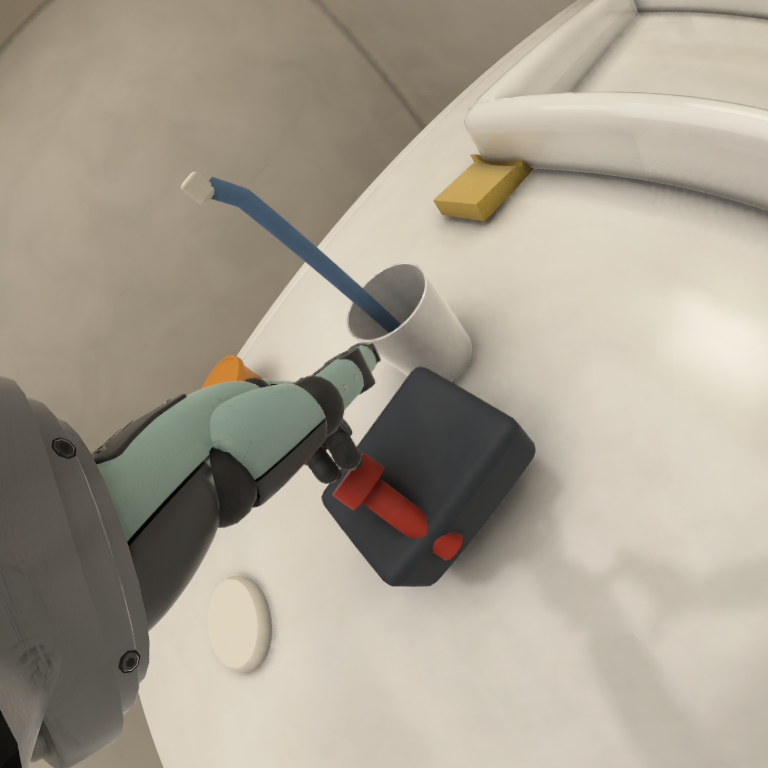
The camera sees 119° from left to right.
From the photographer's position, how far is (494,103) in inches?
12.40

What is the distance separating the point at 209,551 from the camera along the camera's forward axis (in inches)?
15.57

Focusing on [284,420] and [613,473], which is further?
[613,473]

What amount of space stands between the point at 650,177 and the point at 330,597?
0.472 meters

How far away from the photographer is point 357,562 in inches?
10.70

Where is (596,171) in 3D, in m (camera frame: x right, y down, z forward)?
(0.216, -0.216, 0.289)

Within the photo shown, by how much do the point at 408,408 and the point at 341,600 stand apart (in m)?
0.175

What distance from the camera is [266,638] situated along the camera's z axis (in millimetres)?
277

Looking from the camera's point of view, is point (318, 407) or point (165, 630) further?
point (165, 630)

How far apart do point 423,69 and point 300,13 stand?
2.714ft

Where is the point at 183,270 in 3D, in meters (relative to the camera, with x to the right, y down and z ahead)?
(-1.074, -0.608, 1.716)

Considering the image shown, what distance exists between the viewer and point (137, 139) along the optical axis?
1.263 meters

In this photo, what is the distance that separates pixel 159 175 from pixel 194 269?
0.559 meters

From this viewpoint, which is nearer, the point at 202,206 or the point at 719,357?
the point at 719,357

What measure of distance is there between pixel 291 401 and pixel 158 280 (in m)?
2.031

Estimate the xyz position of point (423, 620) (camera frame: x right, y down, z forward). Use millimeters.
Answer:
(27, 163, 218)

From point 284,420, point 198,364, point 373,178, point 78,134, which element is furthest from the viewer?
point 373,178

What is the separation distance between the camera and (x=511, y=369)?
0.269 m

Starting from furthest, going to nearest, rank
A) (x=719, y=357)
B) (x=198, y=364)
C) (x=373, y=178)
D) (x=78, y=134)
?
(x=373, y=178) → (x=198, y=364) → (x=78, y=134) → (x=719, y=357)

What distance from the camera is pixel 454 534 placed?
0.176 metres

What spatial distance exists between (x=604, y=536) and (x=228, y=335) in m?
2.149

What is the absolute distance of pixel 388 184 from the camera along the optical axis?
54.3cm

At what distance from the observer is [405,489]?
7.49 inches
